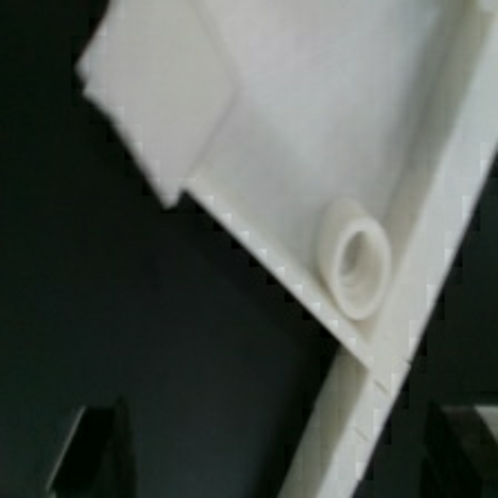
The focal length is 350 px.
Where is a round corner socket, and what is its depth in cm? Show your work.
Pixel: (356, 261)
Endpoints: (316, 260), (390, 260)
Size in pixels = 390 - 316 = 74 px
Actual size ~ 3.8 cm
Distance from the camera = focal length * actual size / size in pixels = 350 * 3.8 / 74 = 18.0 cm
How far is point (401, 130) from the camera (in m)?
0.202
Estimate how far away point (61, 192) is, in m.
0.175
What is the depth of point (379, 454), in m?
0.242
